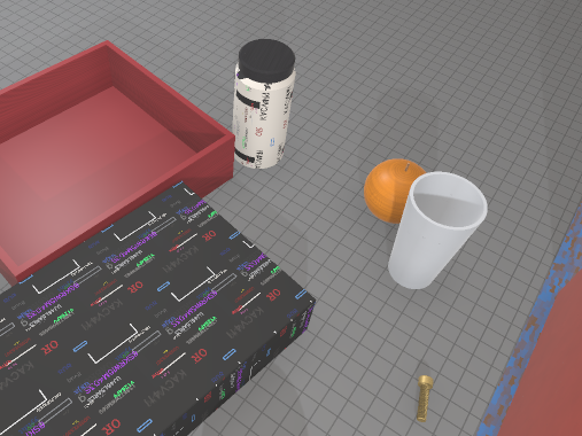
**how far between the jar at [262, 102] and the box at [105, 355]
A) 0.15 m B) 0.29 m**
B

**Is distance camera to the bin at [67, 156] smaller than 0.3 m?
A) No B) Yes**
A

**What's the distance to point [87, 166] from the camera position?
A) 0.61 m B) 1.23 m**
A

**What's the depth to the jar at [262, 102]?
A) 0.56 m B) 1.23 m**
A

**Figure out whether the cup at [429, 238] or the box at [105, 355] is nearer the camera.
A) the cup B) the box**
B

